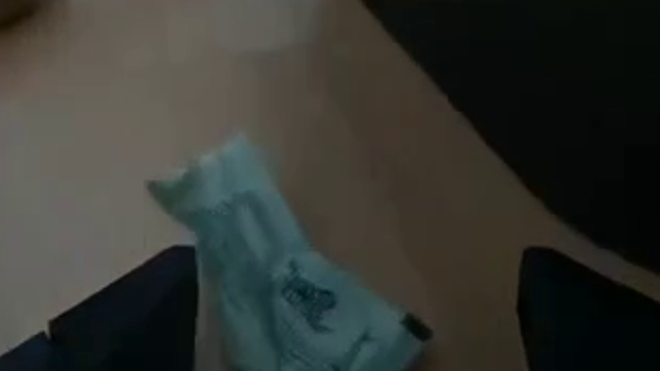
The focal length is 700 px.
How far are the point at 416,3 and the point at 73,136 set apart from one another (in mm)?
79

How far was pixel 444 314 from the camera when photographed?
0.13m

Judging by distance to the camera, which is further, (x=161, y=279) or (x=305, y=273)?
(x=305, y=273)

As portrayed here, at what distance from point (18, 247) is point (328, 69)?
0.08 metres

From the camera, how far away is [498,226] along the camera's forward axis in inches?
5.53

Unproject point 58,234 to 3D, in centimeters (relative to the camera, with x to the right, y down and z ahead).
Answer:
(-5.0, 0.9, 12.5)

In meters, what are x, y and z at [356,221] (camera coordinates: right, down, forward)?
(0.005, 0.007, 0.136)

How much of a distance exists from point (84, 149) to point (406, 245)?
6.7 cm

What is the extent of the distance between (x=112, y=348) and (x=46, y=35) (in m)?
0.11

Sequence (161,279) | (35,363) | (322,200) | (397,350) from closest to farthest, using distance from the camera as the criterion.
(35,363) < (161,279) < (397,350) < (322,200)

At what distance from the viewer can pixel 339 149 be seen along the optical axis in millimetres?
147

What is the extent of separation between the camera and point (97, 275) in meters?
0.12

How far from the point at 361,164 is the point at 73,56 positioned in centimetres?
6.9

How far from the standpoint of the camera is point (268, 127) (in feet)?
0.48

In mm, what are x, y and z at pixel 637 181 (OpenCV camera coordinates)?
(51, -1, 120)

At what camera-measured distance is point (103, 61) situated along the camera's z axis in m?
0.15

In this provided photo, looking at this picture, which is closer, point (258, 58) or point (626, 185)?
point (626, 185)

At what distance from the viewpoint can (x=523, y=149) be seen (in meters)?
0.14

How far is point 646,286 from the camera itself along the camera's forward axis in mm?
135

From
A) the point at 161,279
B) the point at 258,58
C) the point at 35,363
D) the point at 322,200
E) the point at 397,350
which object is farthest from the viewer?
the point at 258,58

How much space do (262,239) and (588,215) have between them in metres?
0.06

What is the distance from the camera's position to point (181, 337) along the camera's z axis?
0.09 meters

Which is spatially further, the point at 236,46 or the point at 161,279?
the point at 236,46
